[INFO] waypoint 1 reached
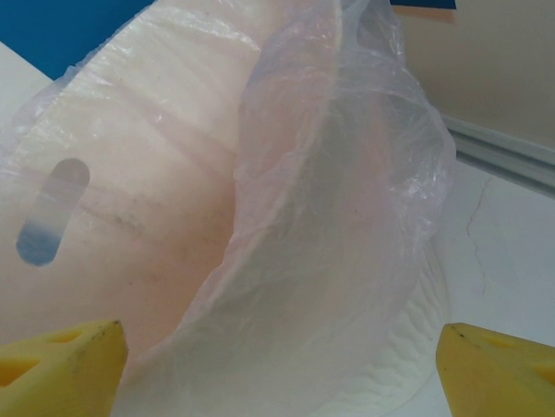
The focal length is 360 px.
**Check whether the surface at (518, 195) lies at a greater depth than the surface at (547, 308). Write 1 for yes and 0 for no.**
1

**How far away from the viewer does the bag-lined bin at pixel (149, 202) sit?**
32.6 centimetres

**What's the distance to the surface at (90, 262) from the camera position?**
29.6 centimetres

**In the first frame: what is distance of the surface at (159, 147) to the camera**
31.7 centimetres

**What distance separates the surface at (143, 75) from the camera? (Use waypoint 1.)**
28.0 centimetres

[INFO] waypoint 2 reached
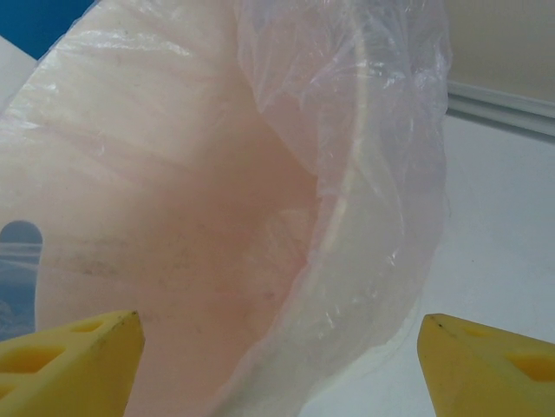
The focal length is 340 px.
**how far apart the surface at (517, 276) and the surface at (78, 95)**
40.5 centimetres

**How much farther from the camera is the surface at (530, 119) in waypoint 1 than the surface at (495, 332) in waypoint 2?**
29.6 centimetres

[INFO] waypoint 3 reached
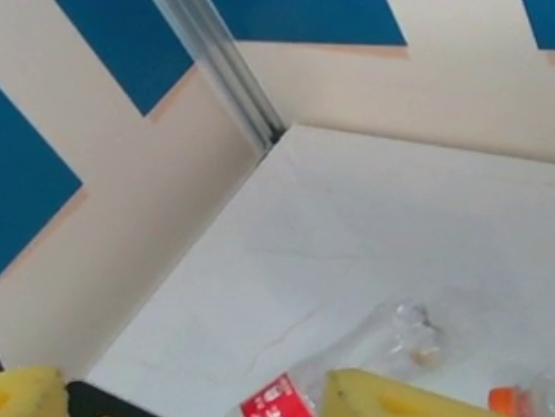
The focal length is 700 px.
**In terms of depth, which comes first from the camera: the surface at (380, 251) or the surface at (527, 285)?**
the surface at (527, 285)

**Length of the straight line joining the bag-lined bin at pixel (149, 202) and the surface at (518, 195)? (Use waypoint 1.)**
35.1 centimetres

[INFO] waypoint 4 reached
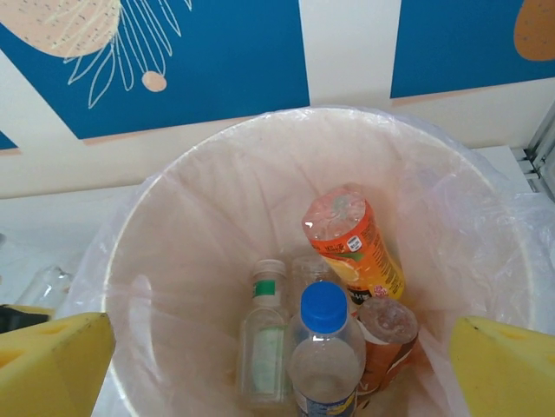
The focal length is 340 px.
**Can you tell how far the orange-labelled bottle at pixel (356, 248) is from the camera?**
29.2 centimetres

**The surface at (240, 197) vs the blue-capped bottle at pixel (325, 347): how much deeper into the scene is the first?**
13.4 centimetres

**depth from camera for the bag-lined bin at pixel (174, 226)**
30.8 centimetres

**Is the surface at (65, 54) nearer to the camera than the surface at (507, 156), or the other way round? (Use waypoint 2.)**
the surface at (65, 54)

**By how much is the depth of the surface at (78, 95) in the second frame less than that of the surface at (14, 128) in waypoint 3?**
43.9 centimetres

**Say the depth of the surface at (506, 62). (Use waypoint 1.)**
34.0 centimetres

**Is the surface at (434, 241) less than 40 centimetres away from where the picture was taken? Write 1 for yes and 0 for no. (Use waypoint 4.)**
1

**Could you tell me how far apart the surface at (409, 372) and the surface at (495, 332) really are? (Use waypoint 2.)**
28.4 centimetres

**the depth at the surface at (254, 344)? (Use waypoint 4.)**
37.2 centimetres

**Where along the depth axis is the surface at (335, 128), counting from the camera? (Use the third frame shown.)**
85.0 centimetres

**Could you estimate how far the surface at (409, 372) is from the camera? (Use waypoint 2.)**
32.1 centimetres

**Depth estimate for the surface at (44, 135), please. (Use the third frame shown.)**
72.5 centimetres

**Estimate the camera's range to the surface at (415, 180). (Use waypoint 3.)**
72.8 centimetres

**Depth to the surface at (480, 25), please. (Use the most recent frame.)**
43.4 centimetres

